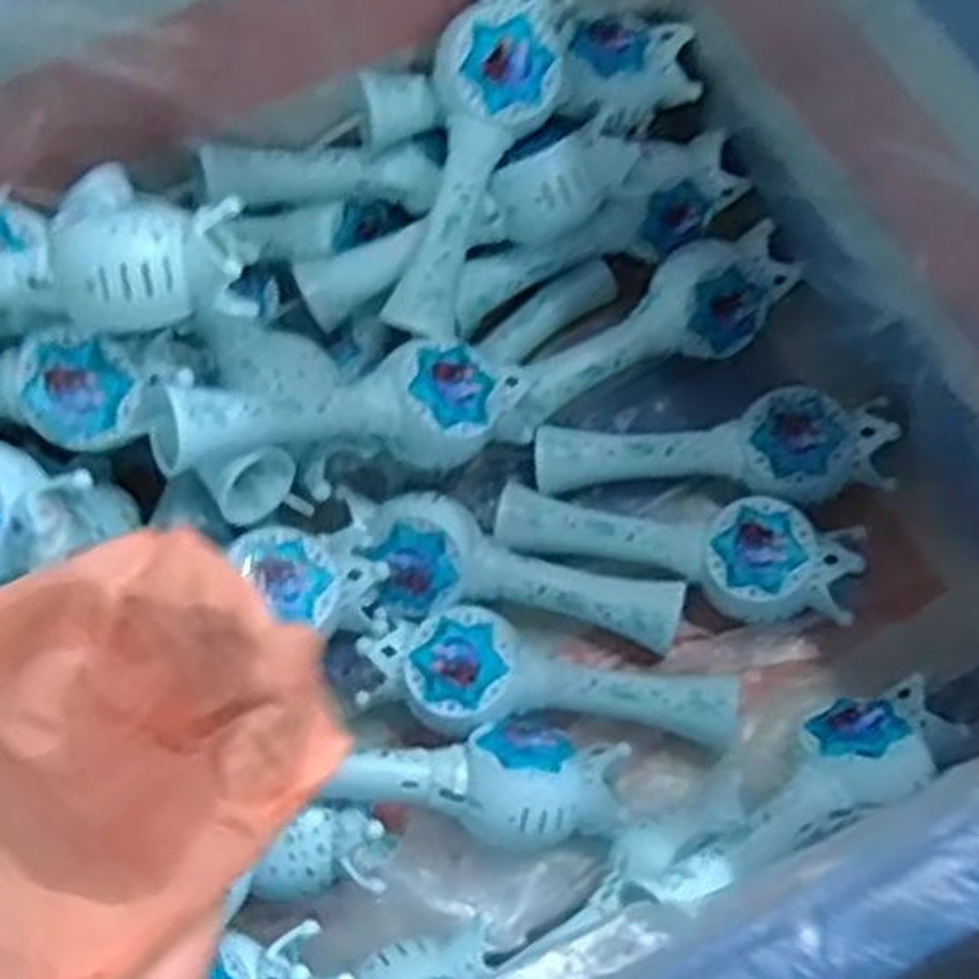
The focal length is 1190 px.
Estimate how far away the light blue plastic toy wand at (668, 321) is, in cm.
79.3
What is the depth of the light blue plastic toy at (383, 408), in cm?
70.3
